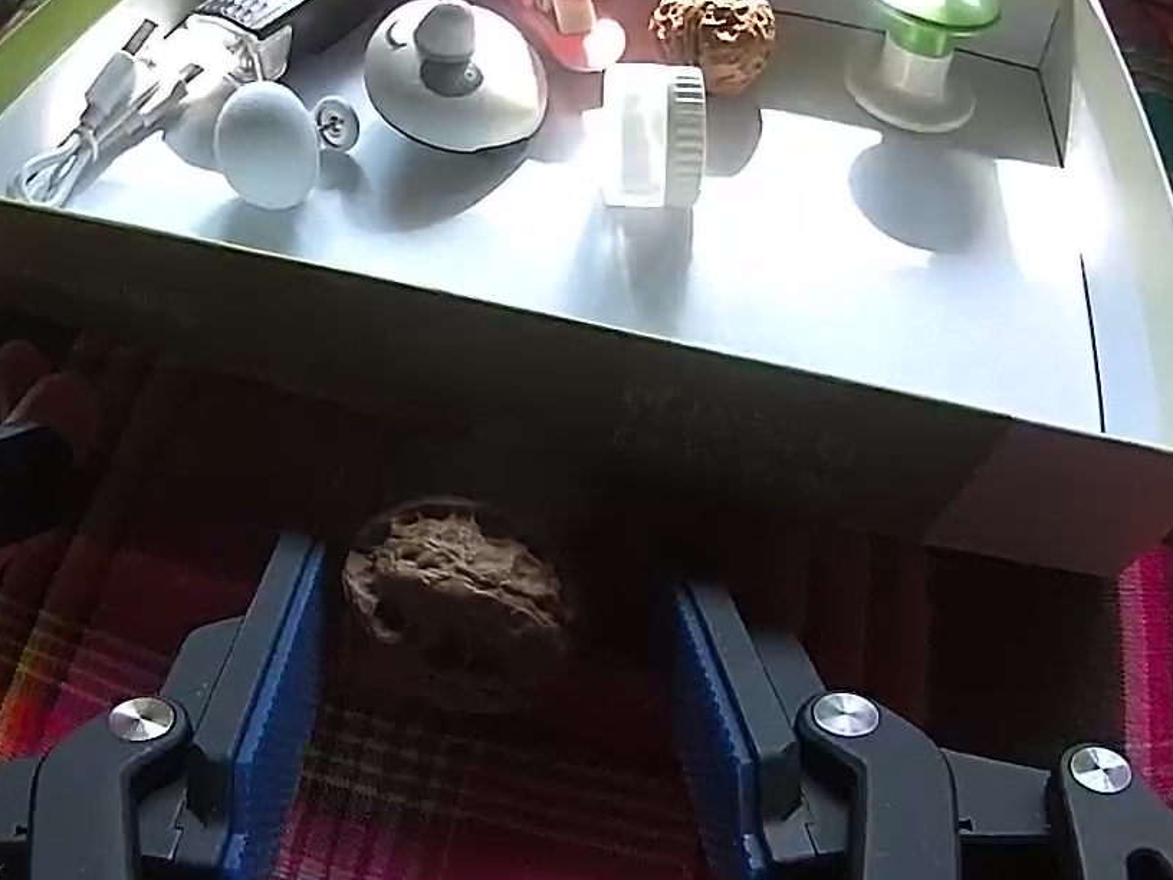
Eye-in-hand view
> When the box at pixel (922,338) is moved to the walnut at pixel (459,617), does it go right or left in the photo?
left
> Assess: is the walnut too wide for a finger spread of 4.3 centimeters?
nope
> To bring the walnut over to the box at pixel (922,338), does the robot need to move it down or up in the image?
up
